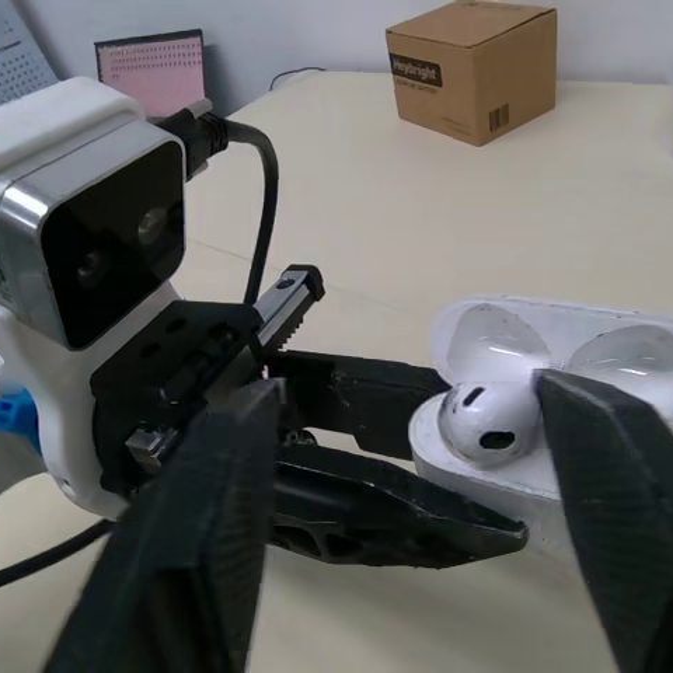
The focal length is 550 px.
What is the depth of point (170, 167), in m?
0.125
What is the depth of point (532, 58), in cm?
50.2
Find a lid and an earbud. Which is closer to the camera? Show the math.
Lid: at (464, 24), depth ≈ 51.8 cm
Earbud: at (490, 421), depth ≈ 10.1 cm
Depths: 10.1 < 51.8
Answer: earbud
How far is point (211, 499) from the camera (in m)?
0.065
